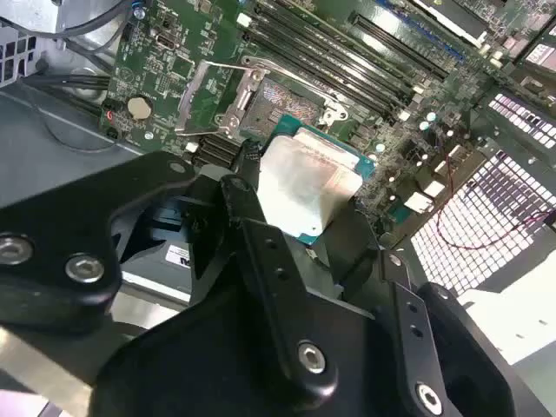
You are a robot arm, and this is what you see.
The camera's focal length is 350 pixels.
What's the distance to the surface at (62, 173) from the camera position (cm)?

Estimated at 25.9 cm.

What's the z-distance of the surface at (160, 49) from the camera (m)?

Roughly 0.276 m from the viewpoint.

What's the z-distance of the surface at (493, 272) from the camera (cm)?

It's 24.1 cm away.

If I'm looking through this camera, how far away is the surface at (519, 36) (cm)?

25.7 cm from the camera.

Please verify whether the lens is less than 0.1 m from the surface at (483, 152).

No

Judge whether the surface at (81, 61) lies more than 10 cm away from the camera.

Yes

